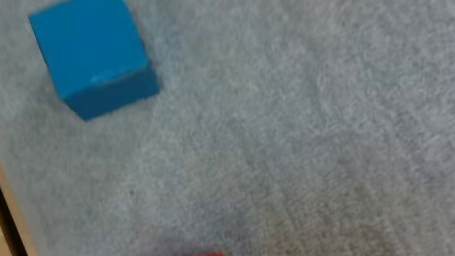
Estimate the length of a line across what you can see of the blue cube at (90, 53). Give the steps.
Actual span ~ 3.9 cm
Edges: (48, 71), (138, 35)
Span in pixels = sqrt((138 - 48)**2 + (71 - 35)**2) = 97 px
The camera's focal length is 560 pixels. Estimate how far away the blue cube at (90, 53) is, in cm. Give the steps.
Depth = focal length * actual span / span in pixels = 560 * 3.9 / 97 = 22.5 cm
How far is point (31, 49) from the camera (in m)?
0.274
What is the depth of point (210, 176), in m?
0.263
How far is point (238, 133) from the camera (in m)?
0.265
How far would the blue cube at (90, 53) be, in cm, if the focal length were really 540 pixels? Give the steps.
Depth = focal length * actual span / span in pixels = 540 * 3.9 / 97 = 21.7 cm
